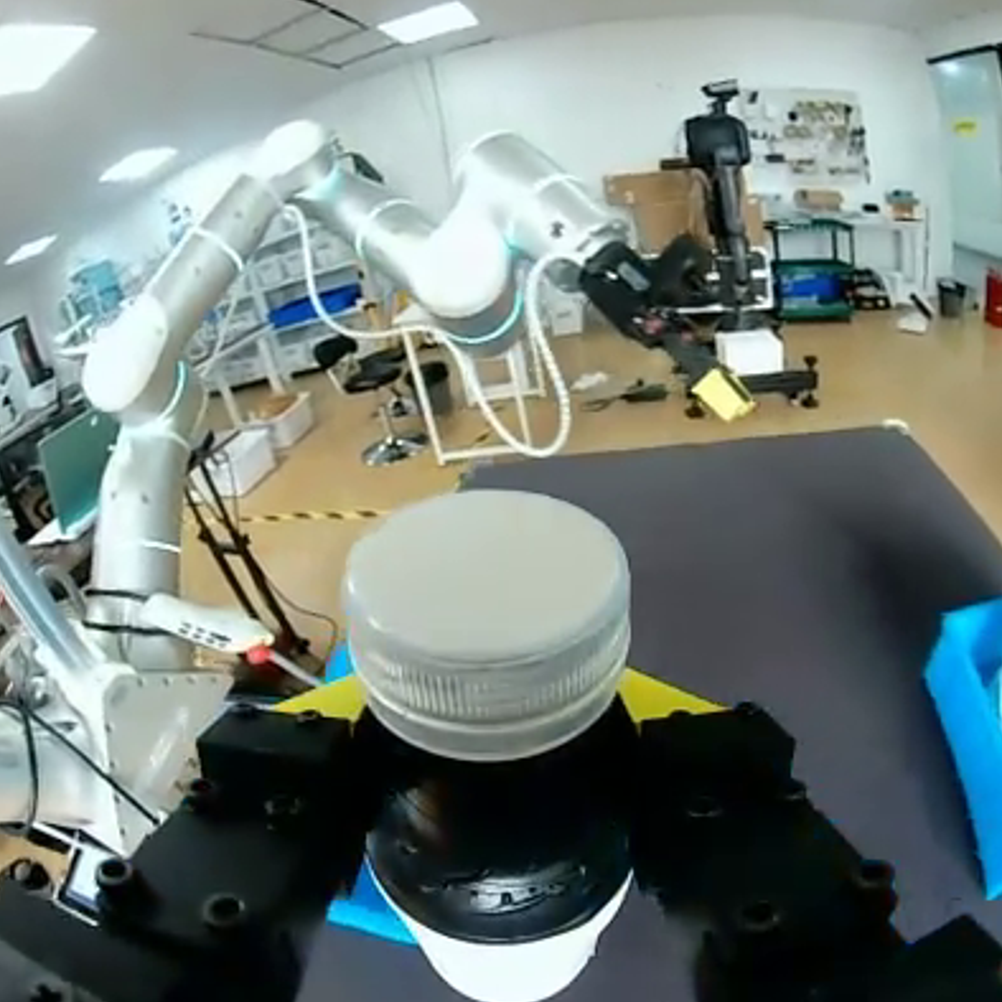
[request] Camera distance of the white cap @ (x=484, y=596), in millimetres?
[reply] 76 millimetres
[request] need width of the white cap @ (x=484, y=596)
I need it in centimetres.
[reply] 4.1 centimetres
